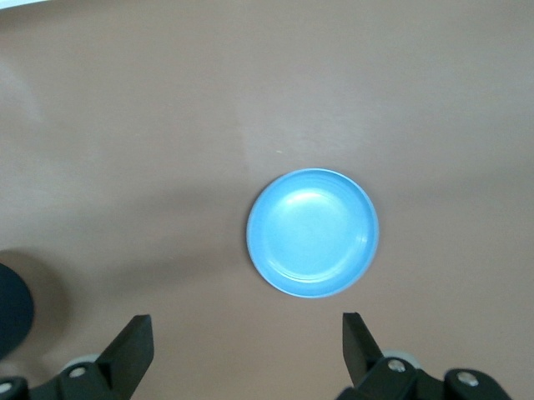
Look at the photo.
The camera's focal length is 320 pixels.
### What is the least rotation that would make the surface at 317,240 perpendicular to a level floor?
87°.

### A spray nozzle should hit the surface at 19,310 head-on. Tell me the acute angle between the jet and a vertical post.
89°.

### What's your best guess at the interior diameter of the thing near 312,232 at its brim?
0.19 m.

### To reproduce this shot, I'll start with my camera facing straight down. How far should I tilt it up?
7°.

